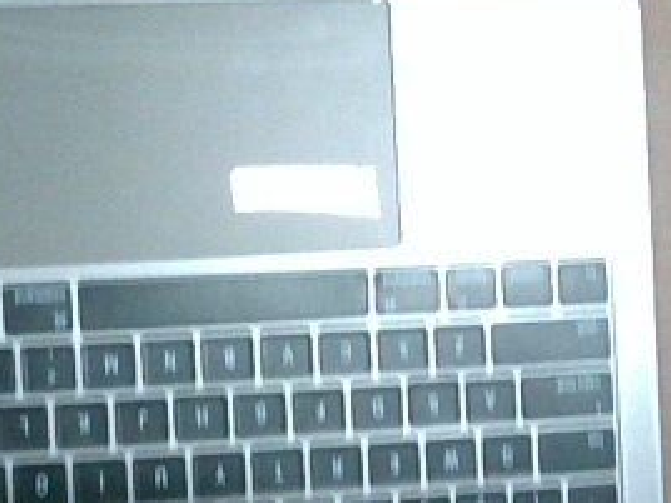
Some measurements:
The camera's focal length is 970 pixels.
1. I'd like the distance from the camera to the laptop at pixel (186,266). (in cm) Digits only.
30.5
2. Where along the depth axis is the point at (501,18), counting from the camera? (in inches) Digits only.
12.9
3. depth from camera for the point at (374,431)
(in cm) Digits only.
30.9
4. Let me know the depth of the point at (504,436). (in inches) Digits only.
12.4
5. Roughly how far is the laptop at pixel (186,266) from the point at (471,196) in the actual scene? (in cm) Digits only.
9.5
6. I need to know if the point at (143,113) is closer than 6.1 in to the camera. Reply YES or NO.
NO
